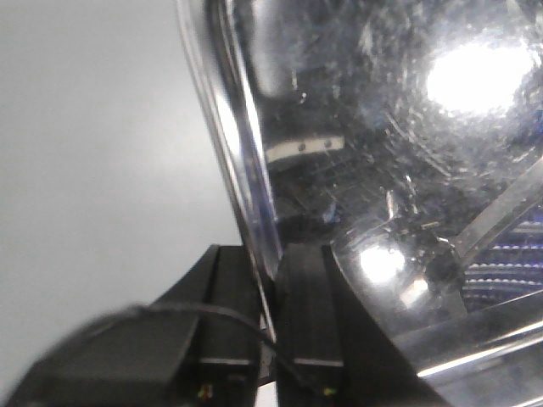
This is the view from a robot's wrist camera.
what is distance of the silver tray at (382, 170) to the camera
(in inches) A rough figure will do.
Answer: Close to 6 inches.
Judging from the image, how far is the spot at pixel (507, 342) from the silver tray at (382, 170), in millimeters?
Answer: Approximately 97 millimeters.
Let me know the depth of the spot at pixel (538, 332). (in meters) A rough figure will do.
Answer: About 0.19 meters from the camera.
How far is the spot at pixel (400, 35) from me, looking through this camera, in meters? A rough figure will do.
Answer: Approximately 0.15 meters.
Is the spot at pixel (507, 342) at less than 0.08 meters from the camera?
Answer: no
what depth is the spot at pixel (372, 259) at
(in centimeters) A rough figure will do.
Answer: Depth: 17 centimeters.
